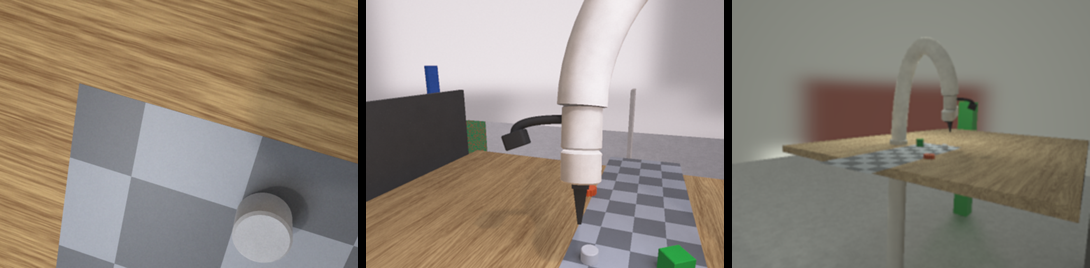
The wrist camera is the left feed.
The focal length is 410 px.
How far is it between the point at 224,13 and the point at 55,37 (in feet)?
0.27

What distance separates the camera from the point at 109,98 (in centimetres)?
19.9

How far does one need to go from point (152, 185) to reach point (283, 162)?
0.07m

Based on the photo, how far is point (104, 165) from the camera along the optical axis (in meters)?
0.21

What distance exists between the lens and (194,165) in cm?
20.0

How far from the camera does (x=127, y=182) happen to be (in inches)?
8.36

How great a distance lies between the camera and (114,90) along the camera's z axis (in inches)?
7.76

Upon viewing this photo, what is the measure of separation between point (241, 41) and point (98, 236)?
13.2cm

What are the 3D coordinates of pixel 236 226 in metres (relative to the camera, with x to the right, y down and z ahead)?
(0.026, 0.042, 0.183)

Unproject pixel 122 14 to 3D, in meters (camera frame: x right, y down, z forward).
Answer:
(-0.025, -0.054, 0.184)

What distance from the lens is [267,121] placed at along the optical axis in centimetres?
18.4

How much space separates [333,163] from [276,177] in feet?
0.09

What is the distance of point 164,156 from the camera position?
0.664 feet

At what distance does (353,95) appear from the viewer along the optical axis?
17.2 cm

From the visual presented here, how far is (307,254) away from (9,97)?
171mm

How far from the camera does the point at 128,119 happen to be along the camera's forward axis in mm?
200

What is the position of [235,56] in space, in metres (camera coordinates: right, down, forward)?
(0.025, -0.034, 0.178)

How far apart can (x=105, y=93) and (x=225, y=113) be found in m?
0.06
